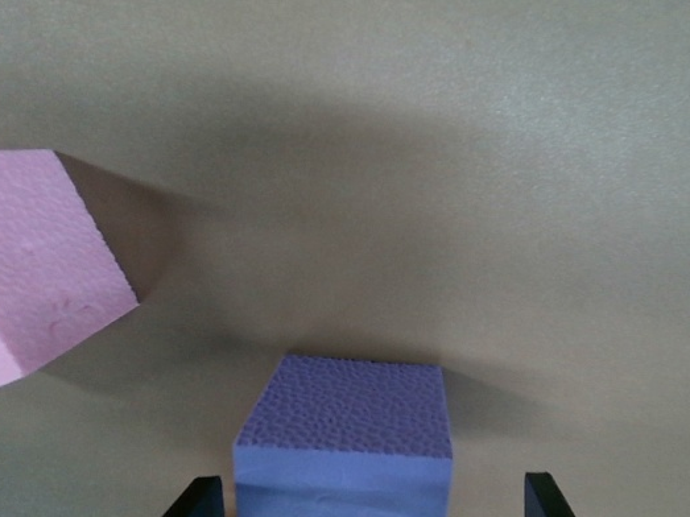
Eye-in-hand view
Input: Exchanging the pink block @ (x=54, y=282) with the small matte purple foam cube @ (x=345, y=446), does the pink block @ (x=54, y=282) travel toward the image's left or right side?
1) left
2) right
Output: 2) right
Input: If the goal is to get the pink block @ (x=54, y=282) farther from the photo's vertical midline, should I tap its left or right side?
1) right
2) left
Output: 1) right
